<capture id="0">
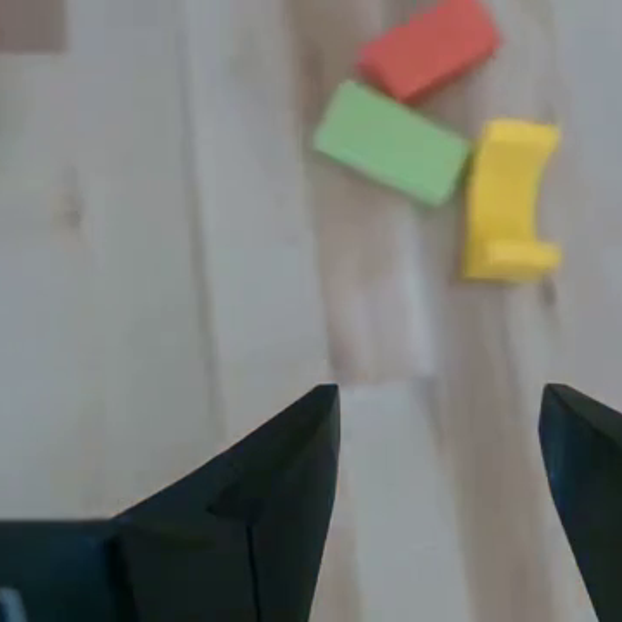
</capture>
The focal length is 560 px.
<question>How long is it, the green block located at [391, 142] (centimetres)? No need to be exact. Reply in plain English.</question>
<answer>About 6 cm.</answer>
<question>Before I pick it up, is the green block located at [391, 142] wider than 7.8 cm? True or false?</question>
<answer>False.</answer>
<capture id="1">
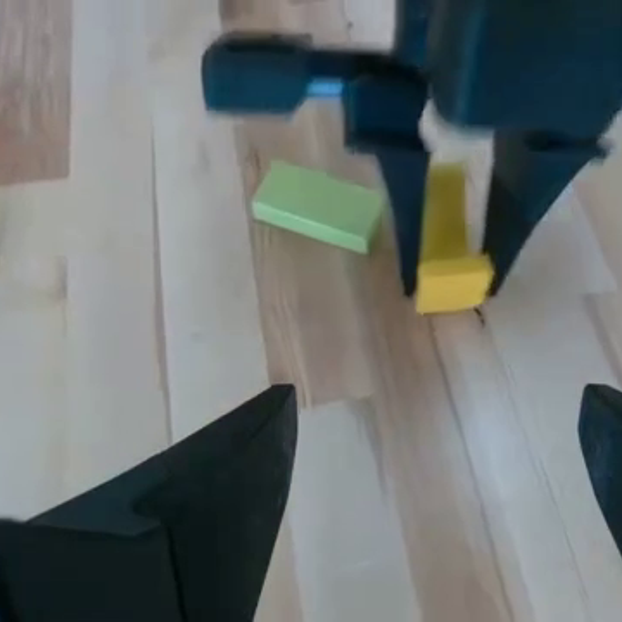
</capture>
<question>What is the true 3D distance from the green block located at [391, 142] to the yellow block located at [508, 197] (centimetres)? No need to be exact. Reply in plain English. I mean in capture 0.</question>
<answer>Close to 5 cm.</answer>
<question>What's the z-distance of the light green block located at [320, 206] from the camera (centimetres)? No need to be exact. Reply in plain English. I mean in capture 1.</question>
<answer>Somewhere near 27 cm.</answer>
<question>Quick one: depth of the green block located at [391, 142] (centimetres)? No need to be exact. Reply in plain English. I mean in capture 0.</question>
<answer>Close to 23 cm.</answer>
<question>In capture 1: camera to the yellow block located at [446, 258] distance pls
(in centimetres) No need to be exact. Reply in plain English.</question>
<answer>24 cm from the camera.</answer>
